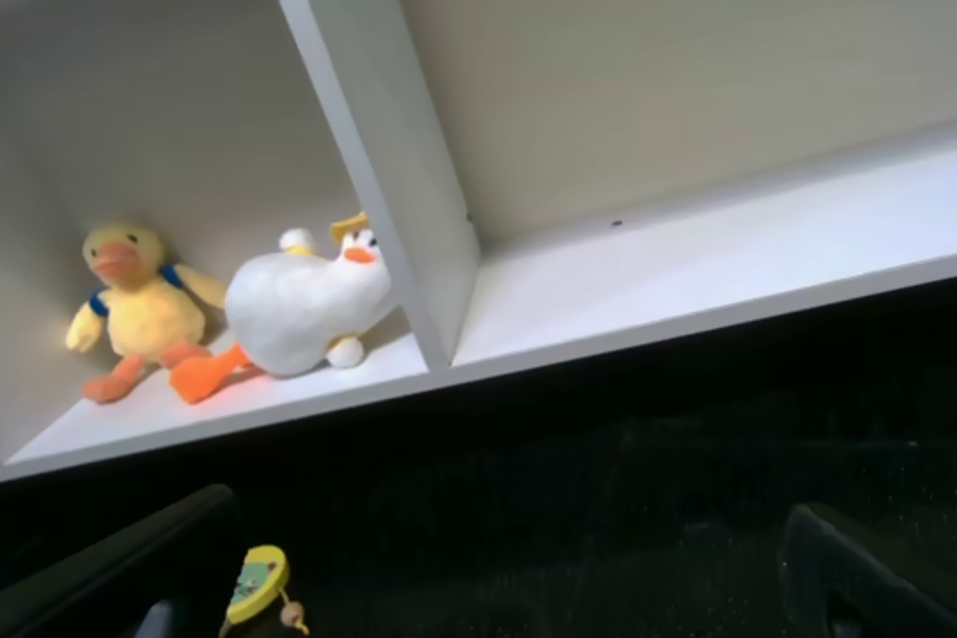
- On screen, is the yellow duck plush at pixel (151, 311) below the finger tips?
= no
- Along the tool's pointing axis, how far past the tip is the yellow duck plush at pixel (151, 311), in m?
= 0.302
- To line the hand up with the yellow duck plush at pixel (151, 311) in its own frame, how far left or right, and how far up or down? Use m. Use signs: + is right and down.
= -0.279, 0.120
